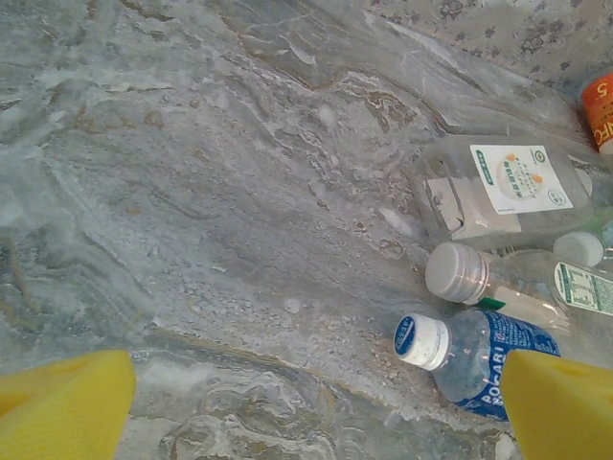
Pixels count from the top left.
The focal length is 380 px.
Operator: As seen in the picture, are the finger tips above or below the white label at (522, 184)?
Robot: below
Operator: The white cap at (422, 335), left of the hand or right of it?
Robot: right
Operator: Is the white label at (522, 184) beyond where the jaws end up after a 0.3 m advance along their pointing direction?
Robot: no
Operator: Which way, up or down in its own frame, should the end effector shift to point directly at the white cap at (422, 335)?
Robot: down
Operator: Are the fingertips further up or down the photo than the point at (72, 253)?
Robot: down
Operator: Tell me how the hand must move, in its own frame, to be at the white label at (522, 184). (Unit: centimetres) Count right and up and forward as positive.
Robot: (16.5, -2.4, 21.8)
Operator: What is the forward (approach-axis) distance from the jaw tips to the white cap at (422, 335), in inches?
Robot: 4.1
